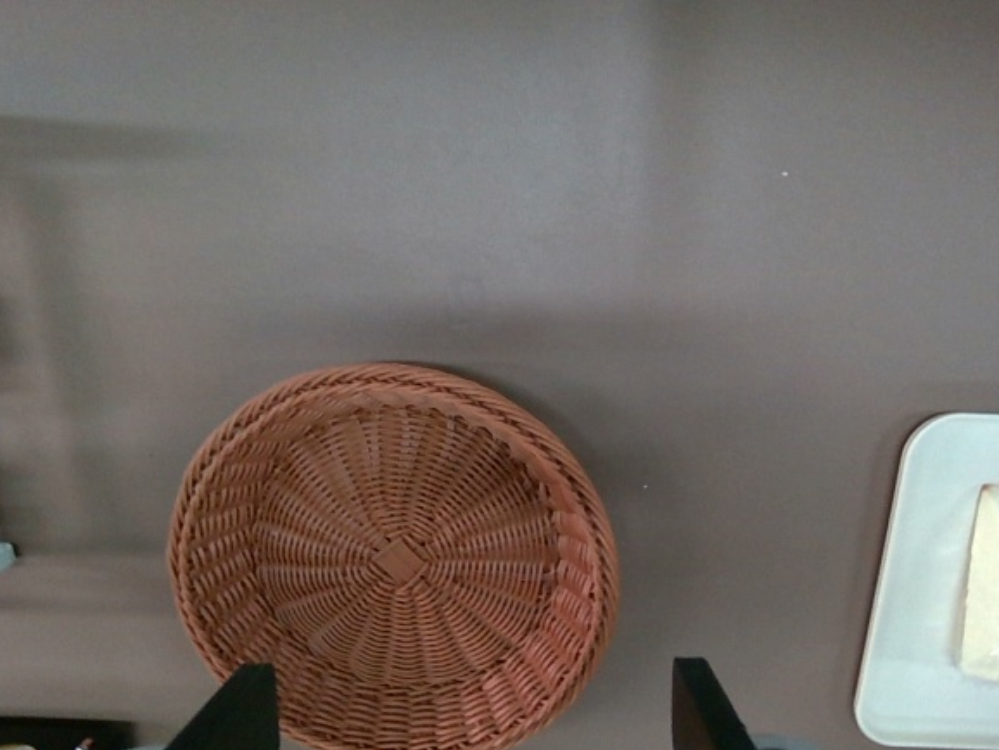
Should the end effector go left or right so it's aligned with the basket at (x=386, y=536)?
left
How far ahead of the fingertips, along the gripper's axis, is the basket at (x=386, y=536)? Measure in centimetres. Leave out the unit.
31.3
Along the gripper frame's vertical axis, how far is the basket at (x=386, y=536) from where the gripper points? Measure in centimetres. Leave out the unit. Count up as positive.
-8.1
